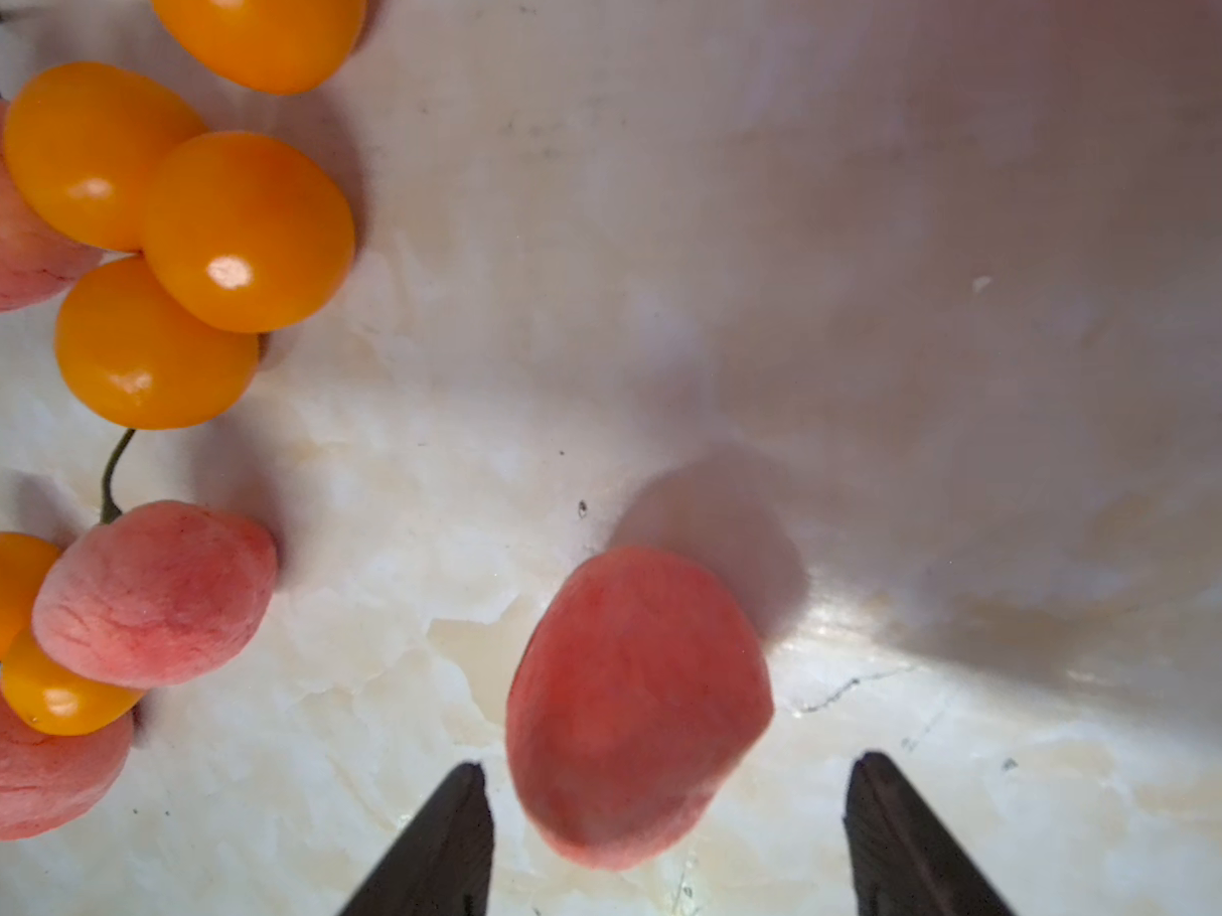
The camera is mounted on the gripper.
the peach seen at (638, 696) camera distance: 9.4 centimetres
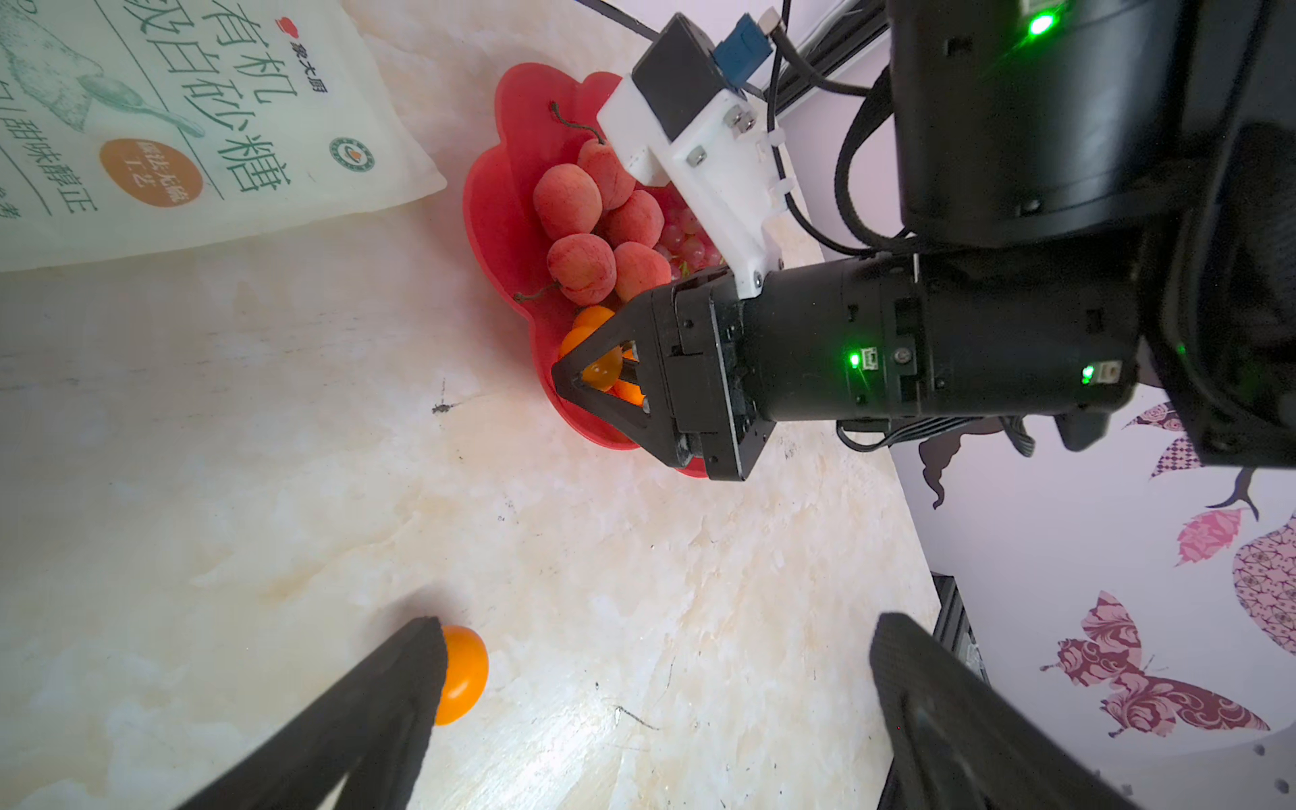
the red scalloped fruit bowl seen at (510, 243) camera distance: 24.8 centimetres
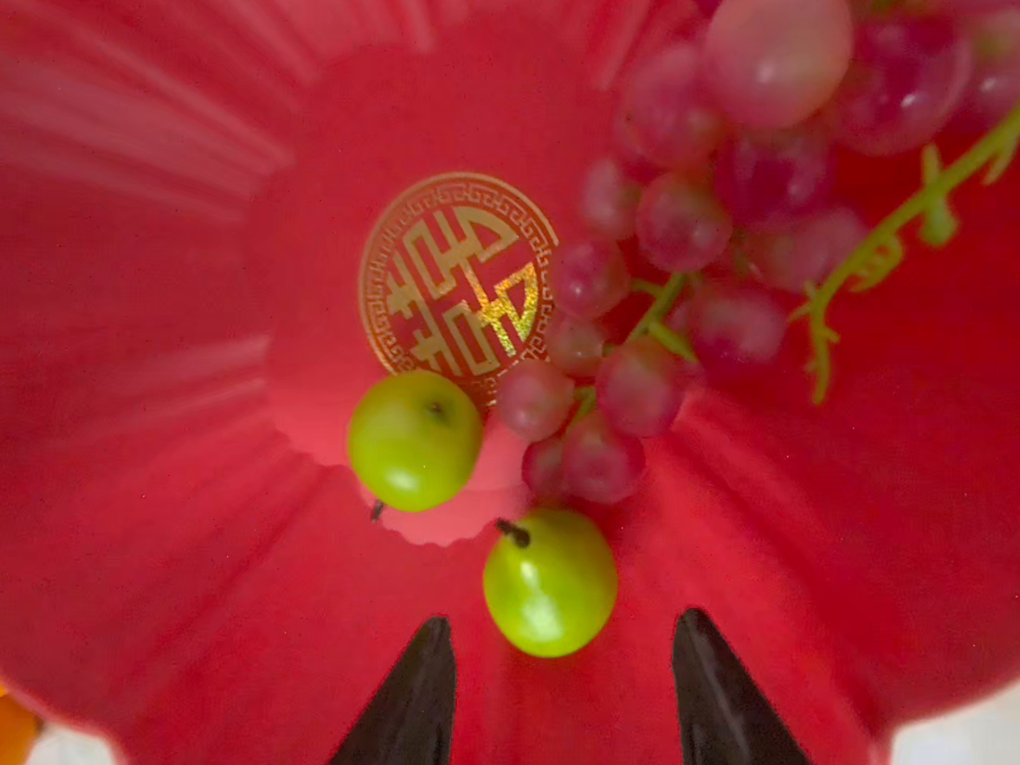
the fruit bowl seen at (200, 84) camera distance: 14.1 centimetres
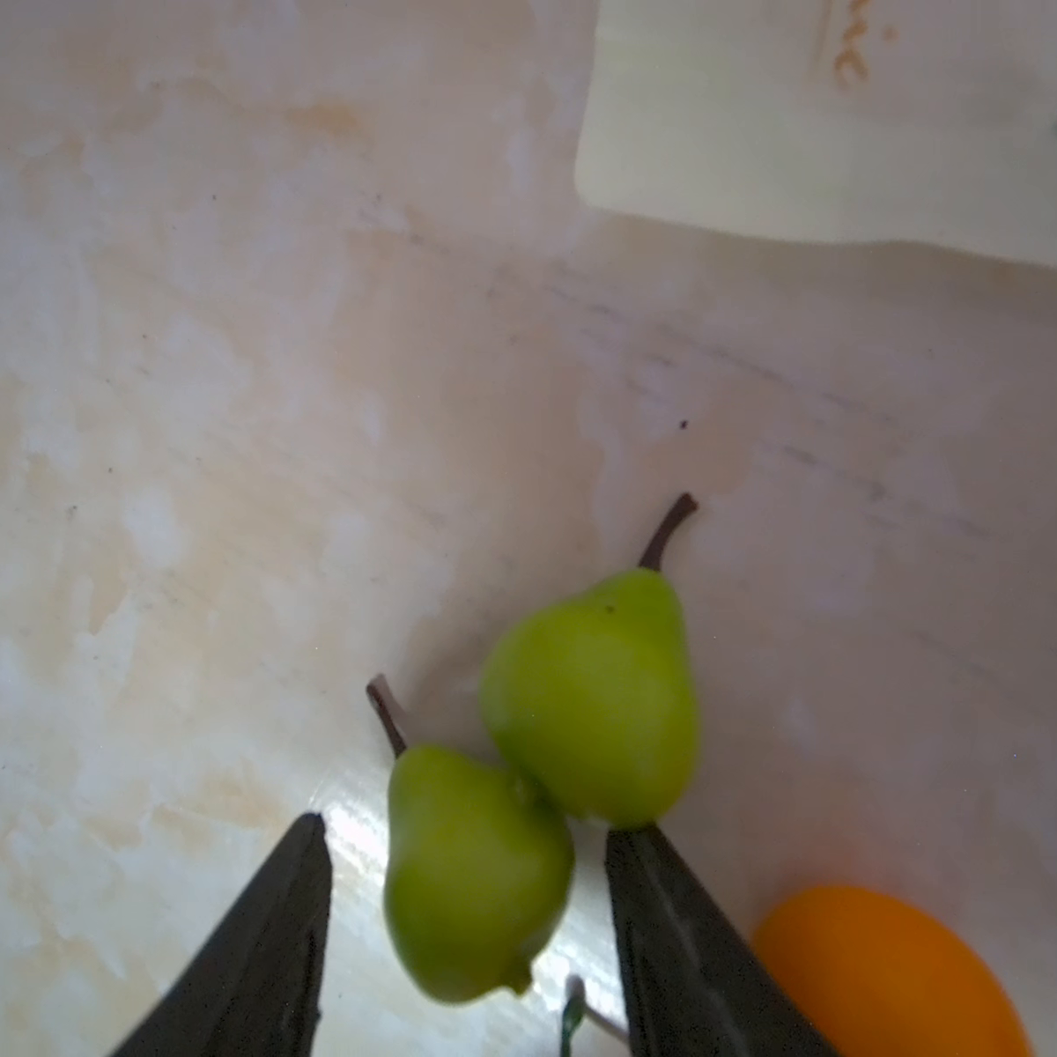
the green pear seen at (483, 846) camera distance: 8.3 centimetres
